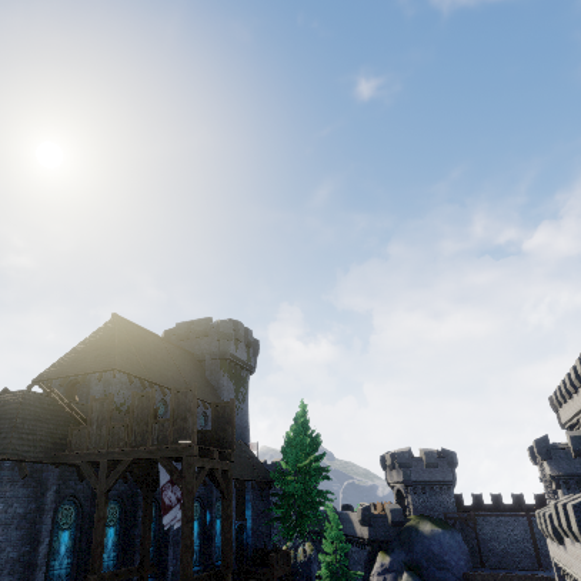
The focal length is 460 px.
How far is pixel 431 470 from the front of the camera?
52745mm

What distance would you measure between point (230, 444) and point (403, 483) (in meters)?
40.2

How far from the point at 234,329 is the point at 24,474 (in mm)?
28946

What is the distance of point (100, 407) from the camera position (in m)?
17.7

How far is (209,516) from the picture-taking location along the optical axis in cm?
2851

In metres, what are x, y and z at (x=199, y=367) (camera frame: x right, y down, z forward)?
(-8.73, 7.34, 41.30)

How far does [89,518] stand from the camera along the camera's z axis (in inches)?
753

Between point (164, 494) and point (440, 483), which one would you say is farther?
point (440, 483)

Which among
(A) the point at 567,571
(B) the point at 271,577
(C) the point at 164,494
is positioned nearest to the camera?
(C) the point at 164,494

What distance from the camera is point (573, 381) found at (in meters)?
47.9

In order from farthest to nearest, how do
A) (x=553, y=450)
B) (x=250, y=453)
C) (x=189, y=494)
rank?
(x=553, y=450) > (x=250, y=453) > (x=189, y=494)

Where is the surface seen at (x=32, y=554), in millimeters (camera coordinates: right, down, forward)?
(-10031, 10284, 16018)

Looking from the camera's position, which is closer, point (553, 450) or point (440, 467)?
point (553, 450)

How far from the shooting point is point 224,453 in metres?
18.3

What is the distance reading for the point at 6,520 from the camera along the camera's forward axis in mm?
15368

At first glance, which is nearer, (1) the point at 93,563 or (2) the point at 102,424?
(1) the point at 93,563

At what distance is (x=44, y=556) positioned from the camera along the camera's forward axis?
16.2m

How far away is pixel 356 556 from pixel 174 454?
48957mm

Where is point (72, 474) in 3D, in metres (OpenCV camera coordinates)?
(-9.73, 8.23, 18.73)

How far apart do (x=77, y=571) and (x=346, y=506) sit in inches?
2104

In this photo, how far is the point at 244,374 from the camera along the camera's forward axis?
45336mm

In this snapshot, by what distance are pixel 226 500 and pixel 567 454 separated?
3817 centimetres

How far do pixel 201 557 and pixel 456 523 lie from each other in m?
32.8
